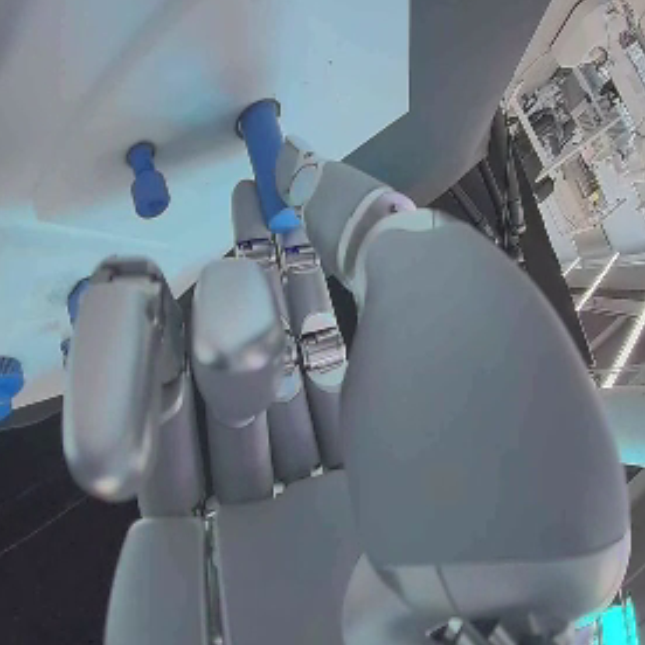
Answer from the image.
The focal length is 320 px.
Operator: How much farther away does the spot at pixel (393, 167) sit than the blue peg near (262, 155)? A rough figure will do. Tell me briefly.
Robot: Looks like 18 cm.
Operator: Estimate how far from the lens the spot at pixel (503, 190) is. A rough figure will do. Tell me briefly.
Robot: Approximately 57 cm.
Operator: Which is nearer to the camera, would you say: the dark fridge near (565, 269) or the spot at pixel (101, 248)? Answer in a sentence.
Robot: There isn't a dark fridge in this view.
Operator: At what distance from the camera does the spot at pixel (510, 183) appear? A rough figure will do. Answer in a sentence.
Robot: Its depth is about 54 cm.
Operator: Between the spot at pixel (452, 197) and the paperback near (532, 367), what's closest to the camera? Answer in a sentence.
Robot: I don't see a paperback.
